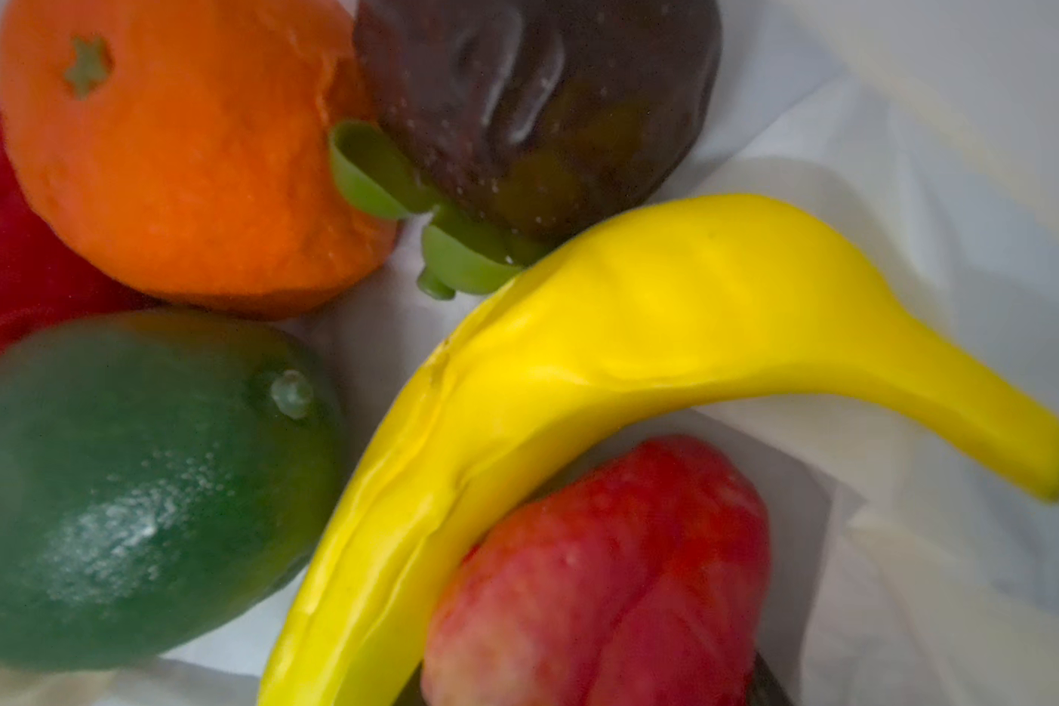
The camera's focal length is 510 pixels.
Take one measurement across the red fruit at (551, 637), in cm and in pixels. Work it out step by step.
Real span ≈ 4.8 cm
Opposite edges: (429, 637), (753, 637)
Span in pixels = 753 - 429 = 324 px
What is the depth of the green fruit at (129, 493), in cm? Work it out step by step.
Real span ≈ 5.7 cm
Opposite edges: (85, 318), (168, 649)
Span in pixels = √((168 - 85)² + (649 - 318)²) = 341 px
Distance from the camera = focal length · real span / span in pixels = 510 · 5.7 / 341 = 8.5 cm
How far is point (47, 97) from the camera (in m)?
0.089
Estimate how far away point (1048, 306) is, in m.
0.095
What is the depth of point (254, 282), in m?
0.100
